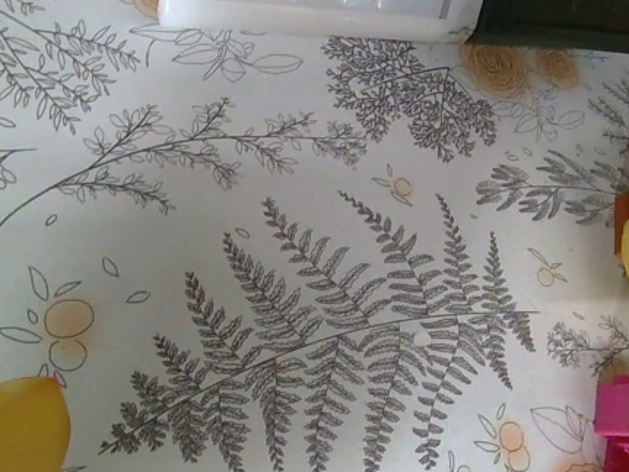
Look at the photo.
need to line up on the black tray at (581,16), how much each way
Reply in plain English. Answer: I'd say 10.4 centimetres to the right and 3.3 centimetres up.
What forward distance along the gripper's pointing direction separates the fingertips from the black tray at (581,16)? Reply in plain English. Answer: Still 18.8 centimetres.
